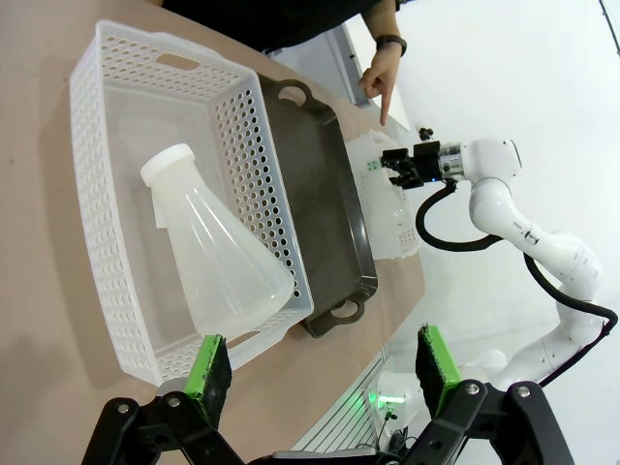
| the tray at (320,203) camera range | 23.9 inches |
| the spot at (11,300) camera range | 7.2 inches |
| the spot at (165,271) camera range | 12.4 inches |
| the spot at (544,166) camera range | 55.3 inches |
| the spot at (467,68) camera range | 59.7 inches |
